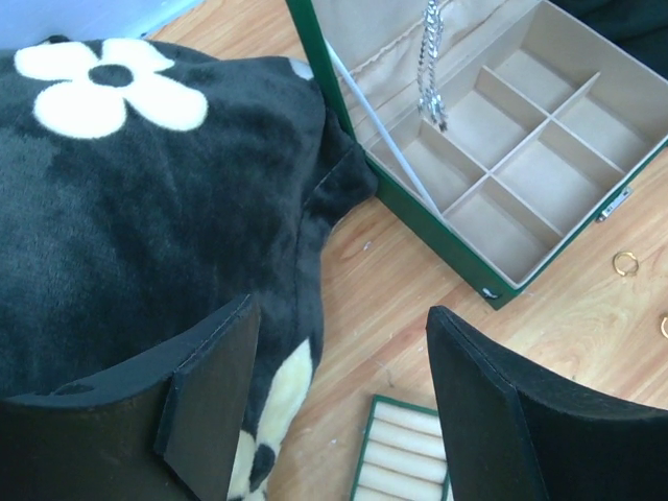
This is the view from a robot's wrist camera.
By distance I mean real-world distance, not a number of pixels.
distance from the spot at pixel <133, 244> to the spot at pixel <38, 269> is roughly 0.04 meters
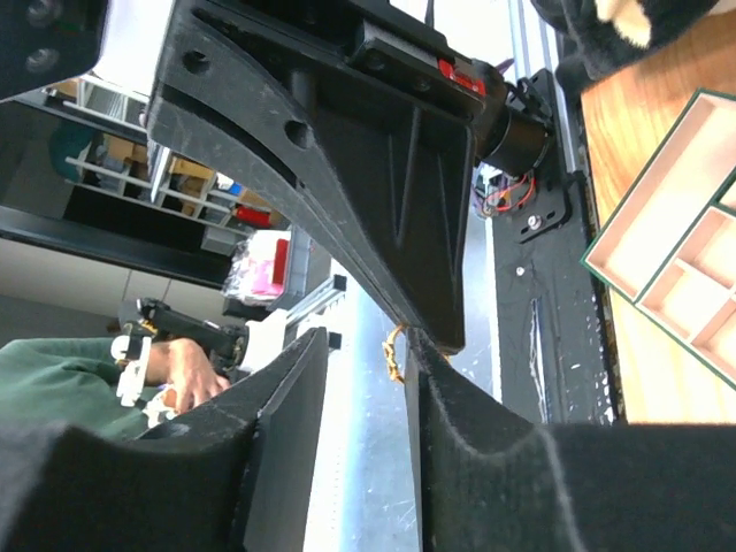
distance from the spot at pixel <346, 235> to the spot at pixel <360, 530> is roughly 0.61 meters
